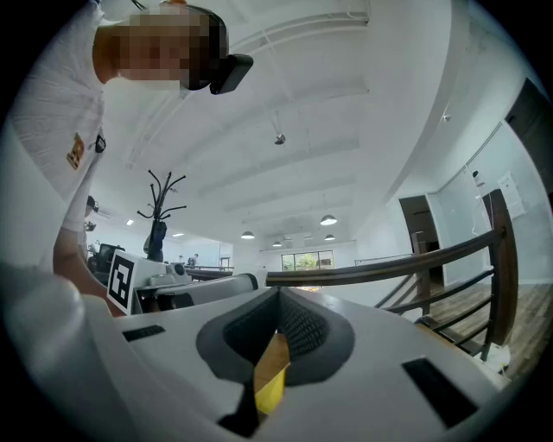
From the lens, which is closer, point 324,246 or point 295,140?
point 295,140

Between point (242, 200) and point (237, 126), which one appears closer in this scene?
point (237, 126)

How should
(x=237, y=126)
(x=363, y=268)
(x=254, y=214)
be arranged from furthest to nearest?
(x=254, y=214)
(x=237, y=126)
(x=363, y=268)

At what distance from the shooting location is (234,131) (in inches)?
108.36

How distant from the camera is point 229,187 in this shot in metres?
4.849

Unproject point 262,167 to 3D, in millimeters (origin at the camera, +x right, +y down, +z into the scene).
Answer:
(-489, -1763, 4009)

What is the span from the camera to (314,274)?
612 mm

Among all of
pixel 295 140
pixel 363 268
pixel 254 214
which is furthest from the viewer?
pixel 254 214

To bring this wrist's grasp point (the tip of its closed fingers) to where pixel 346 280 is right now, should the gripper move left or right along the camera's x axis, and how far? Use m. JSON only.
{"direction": "right", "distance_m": 0.324}

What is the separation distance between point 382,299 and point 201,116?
4.953 metres

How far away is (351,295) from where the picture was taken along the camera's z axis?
1807 mm

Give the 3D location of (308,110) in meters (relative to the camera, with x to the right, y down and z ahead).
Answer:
(0.685, -2.435, 2.295)

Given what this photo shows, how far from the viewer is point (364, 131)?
2.498 meters

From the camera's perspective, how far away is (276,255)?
8317 millimetres

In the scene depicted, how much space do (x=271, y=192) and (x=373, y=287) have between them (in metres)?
4.613

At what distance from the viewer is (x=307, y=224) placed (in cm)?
738.8

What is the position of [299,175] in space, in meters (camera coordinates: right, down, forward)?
(0.762, -1.598, 4.355)

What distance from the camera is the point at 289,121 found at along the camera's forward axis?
2.583 meters

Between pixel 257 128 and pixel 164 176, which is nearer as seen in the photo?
pixel 257 128

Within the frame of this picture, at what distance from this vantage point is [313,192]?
4.964m

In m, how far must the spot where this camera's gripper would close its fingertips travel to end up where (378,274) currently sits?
0.636

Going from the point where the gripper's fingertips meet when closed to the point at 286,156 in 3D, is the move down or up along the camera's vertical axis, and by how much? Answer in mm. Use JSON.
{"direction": "up", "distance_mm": 1990}

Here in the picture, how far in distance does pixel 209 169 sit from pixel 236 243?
4959 millimetres

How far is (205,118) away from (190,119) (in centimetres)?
36.1

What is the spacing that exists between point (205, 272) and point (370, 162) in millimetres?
3985

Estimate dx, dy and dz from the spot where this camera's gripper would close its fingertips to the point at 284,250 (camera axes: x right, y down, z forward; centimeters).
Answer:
(46.0, 176.4, 789.4)

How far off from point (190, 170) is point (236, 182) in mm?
1661
